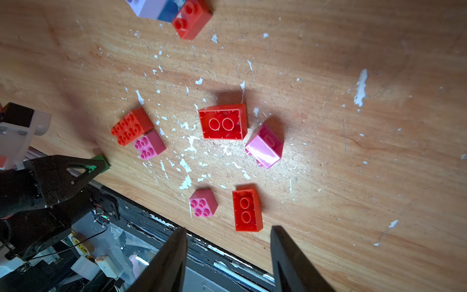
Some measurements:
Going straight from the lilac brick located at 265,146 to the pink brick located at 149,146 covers 17.1 cm.
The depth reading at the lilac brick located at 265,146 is 15.5 cm.
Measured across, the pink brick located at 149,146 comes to 3.7 cm.
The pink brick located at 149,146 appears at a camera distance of 23.8 cm.
